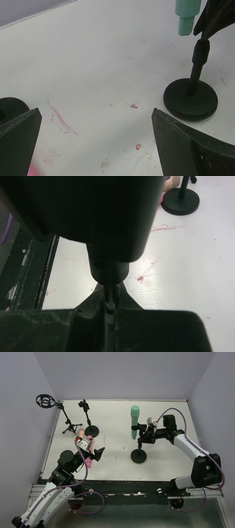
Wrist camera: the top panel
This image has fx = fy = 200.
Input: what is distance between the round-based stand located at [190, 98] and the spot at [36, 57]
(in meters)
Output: 0.402 m.
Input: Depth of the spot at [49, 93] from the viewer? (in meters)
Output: 0.451 m.
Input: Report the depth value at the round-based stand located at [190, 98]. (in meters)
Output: 0.436 m.
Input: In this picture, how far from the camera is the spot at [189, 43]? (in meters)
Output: 0.570 m.
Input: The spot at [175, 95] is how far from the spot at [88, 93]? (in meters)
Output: 0.193 m.
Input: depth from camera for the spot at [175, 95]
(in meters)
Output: 0.442 m.
